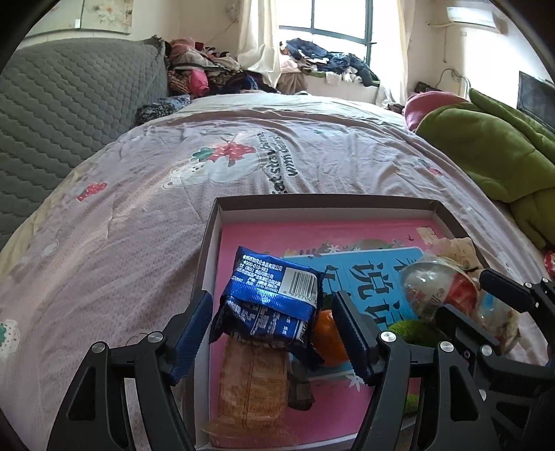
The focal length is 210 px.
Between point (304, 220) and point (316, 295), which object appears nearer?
point (316, 295)

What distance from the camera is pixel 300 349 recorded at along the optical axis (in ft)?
0.329

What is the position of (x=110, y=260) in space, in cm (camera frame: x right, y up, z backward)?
(-18.0, -2.4, -18.4)

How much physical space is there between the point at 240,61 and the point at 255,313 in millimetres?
2272

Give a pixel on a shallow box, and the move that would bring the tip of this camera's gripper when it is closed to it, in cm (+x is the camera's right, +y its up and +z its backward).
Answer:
(322, 203), offset (5.4, 7.3, -10.3)

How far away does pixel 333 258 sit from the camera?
0.201 metres

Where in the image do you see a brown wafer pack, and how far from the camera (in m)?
(253, 378), 0.102 m

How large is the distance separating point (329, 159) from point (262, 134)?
0.175 m

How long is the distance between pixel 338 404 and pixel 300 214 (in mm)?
189

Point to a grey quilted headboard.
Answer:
(69, 115)

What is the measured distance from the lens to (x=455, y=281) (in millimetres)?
112

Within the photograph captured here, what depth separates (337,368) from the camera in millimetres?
128

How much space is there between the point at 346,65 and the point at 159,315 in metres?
2.931

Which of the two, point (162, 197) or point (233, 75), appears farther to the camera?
point (233, 75)

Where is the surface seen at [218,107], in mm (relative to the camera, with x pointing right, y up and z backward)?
(-249, 585, -807)

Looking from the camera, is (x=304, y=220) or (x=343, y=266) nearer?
(x=343, y=266)

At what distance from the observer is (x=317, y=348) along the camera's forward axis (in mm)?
118

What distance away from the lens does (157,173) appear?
31.2 cm

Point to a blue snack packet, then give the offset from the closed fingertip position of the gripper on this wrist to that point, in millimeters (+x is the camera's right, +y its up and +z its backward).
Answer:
(271, 301), offset (-1, 1, 22)

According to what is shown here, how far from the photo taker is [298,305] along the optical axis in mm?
110

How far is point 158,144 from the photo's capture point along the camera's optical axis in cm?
41.5
